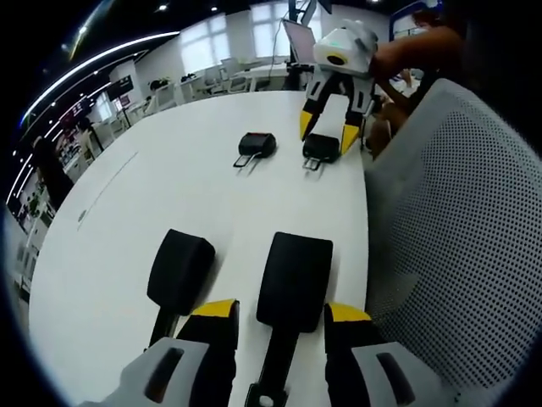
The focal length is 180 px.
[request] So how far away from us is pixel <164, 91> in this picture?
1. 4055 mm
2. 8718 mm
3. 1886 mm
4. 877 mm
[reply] 3. 1886 mm
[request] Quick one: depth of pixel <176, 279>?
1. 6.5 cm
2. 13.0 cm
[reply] 2. 13.0 cm
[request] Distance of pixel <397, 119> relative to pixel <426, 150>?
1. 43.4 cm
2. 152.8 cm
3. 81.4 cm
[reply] 3. 81.4 cm
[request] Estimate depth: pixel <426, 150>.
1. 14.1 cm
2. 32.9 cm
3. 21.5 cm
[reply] 1. 14.1 cm
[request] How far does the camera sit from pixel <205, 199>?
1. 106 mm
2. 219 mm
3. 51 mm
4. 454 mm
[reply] 2. 219 mm
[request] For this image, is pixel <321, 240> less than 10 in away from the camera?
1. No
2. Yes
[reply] 2. Yes
